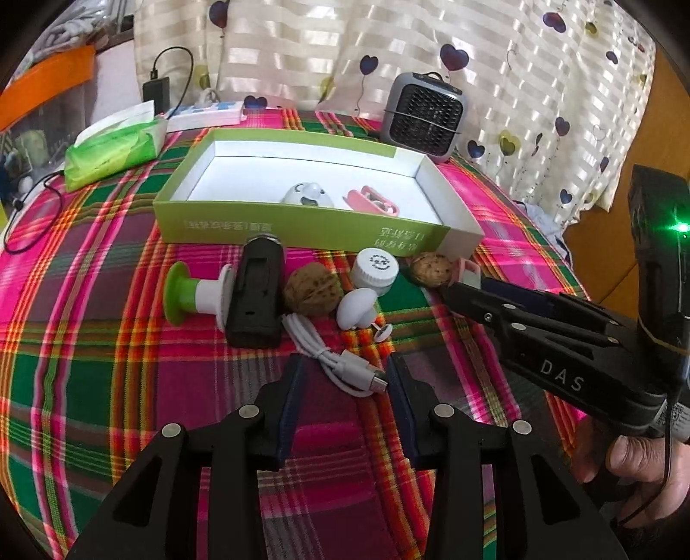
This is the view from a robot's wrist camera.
Operator: does the camera sit more than 300 millimetres from the spot at 191,317
Options: No | Yes
Robot: No
Operator: does the camera sit more than 100 millimetres from the spot at 179,427
Options: No | Yes
Robot: No
Operator: does the camera sit more than 43 millimetres from the spot at 171,390
Options: Yes | No
Robot: Yes
Operator: does the camera sit more than 200 millimetres from the spot at 184,422
Options: No | Yes
Robot: No
Operator: does the camera sit more than 50 millimetres from the spot at 238,364
Options: No | Yes
Robot: Yes
Operator: does the camera sit more than 200 millimetres from the spot at 351,412
Options: Yes | No
Robot: No
Operator: Find the depth of the spot at 311,507.
Options: 86 millimetres | 46 millimetres
Robot: 86 millimetres
Operator: The spot at 191,317 is how far from the spot at 238,364?
Options: 18 millimetres | 39 millimetres
Robot: 39 millimetres
